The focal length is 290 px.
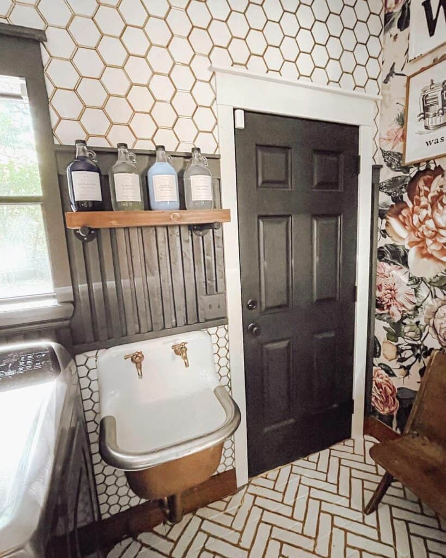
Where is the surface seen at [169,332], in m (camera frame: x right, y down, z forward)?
(-0.26, 0.25, 1.39)

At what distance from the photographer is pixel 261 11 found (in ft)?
4.50

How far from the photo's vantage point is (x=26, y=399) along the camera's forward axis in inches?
30.5

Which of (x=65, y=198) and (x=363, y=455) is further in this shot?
(x=363, y=455)

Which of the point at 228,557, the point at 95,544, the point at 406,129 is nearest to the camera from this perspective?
the point at 95,544

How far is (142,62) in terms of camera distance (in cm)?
121

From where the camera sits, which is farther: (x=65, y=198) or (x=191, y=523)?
(x=191, y=523)

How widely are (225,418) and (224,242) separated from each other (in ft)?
2.60

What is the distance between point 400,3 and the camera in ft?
5.15

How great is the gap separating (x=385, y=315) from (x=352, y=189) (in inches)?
32.4

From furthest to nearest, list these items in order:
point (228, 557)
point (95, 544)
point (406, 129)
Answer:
1. point (406, 129)
2. point (228, 557)
3. point (95, 544)

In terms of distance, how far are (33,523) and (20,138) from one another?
4.16 feet

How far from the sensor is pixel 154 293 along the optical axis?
1.35m

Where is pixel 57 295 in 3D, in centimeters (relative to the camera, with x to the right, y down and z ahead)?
(-66, 6, 118)

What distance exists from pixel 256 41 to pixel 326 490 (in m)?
2.36

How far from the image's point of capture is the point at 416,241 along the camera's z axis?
5.48ft

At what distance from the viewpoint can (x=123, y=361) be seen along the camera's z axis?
126 centimetres

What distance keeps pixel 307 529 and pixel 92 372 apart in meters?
1.30

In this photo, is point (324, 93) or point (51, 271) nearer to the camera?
point (51, 271)

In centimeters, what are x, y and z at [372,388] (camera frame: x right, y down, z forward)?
(103, 75, 203)

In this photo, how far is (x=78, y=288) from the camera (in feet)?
4.00

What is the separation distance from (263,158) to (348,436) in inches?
75.0

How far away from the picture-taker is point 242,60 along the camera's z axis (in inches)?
53.9
